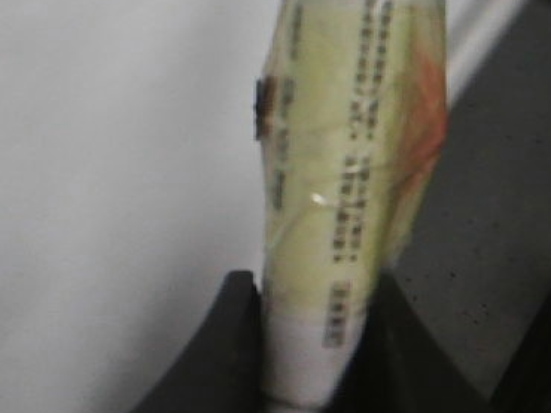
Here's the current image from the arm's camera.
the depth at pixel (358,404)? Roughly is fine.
About 104 mm.
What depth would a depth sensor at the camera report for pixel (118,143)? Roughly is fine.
About 186 mm.
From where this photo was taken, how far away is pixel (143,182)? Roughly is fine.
About 193 mm.
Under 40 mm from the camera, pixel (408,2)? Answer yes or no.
No.
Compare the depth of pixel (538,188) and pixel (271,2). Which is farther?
Pixel (538,188).
